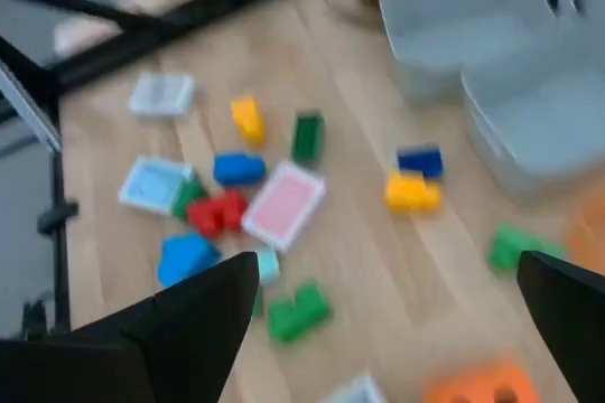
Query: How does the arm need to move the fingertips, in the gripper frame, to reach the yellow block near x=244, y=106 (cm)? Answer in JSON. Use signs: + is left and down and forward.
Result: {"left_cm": 15.1, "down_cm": -0.9, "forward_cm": 38.8}
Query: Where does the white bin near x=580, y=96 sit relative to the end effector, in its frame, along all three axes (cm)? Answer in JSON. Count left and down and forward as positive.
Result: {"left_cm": -25.3, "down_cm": -2.6, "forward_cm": 33.8}
